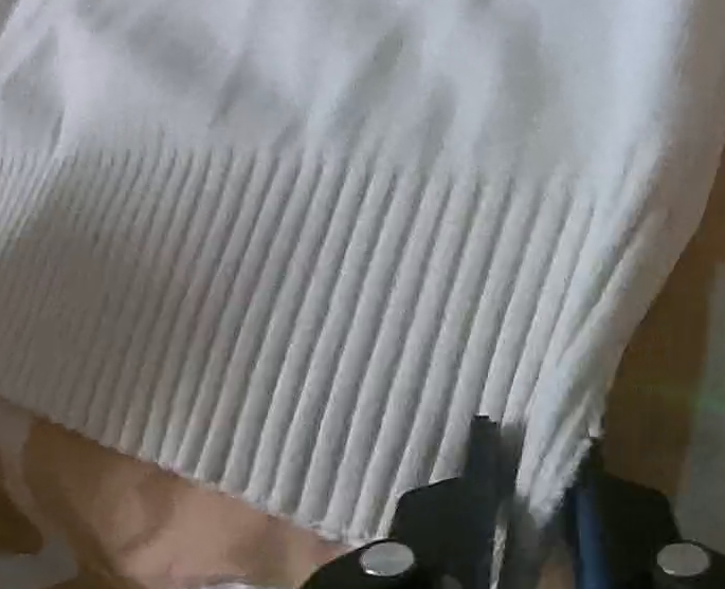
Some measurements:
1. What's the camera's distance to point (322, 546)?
14.0 cm, roughly.
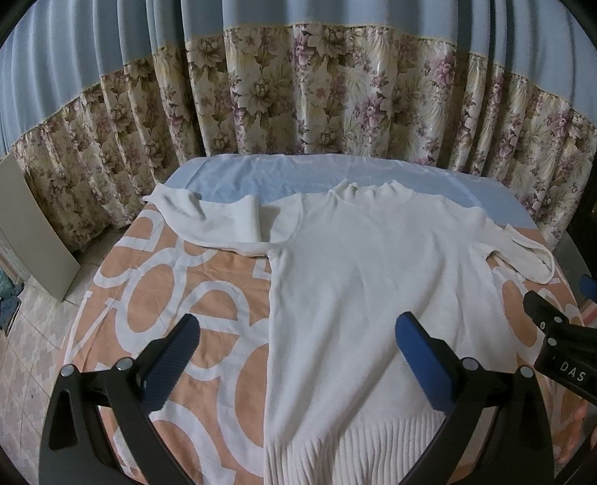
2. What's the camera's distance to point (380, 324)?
27.7 cm, roughly.
